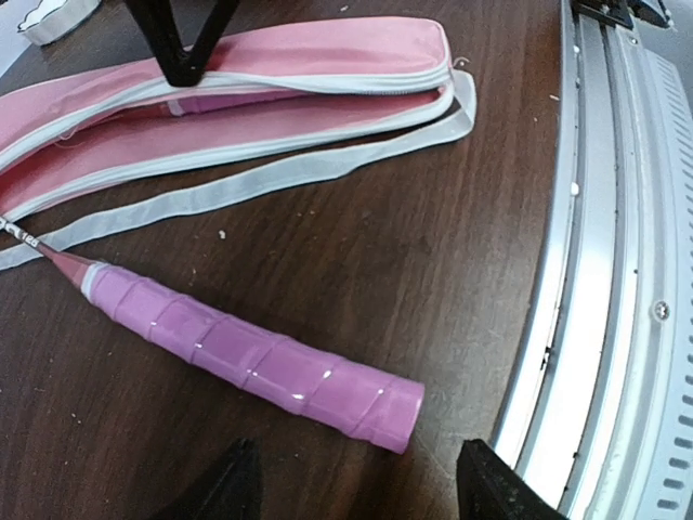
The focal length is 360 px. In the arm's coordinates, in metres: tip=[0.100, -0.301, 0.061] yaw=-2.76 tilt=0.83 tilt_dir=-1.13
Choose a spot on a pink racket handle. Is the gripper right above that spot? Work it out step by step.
Pink racket handle: at (371, 405)
Spot straight below the gripper: (366, 447)
Gap right in the image ≈ 0.003 m
Gap up in the image ≈ 0.017 m
Image right, in the arm's axes = (cos(yaw), sin(yaw)) = (cos(-2.76), sin(-2.76)) = (-0.928, -0.372)
Image up, in the arm's axes = (-sin(yaw), cos(yaw)) = (0.372, -0.928)
Move = gap right × image right + gap up × image up = 0.003 × (-0.928, -0.372) + 0.017 × (0.372, -0.928) = (0.004, -0.017) m
New position = tip + move = (0.100, -0.301) + (0.004, -0.017) = (0.104, -0.318) m
Length of the move = √(0.004² + (-0.017)²) = 0.017 m
Lined up (within 0.02 m)? 0.017 < 0.02, so yes
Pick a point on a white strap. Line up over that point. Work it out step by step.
White strap: at (328, 165)
Spot straight below the gripper: (366, 447)
Gap right in the image ≈ -0.020 m
Gap up in the image ≈ 0.138 m
Image right, in the arm's axes = (cos(yaw), sin(yaw)) = (cos(-2.76), sin(-2.76)) = (-0.928, -0.372)
Image up, in the arm's axes = (-sin(yaw), cos(yaw)) = (0.372, -0.928)
Move = gap right × image right + gap up × image up = -0.020 × (-0.928, -0.372) + 0.138 × (0.372, -0.928) = (0.070, -0.121) m
New position = tip + move = (0.100, -0.301) + (0.070, -0.121) = (0.170, -0.422) m
Length of the move = √(0.070² + (-0.121)²) = 0.140 m
Lined up before moving (within 0.02 m)? 0.140 ≥ 0.02, so no
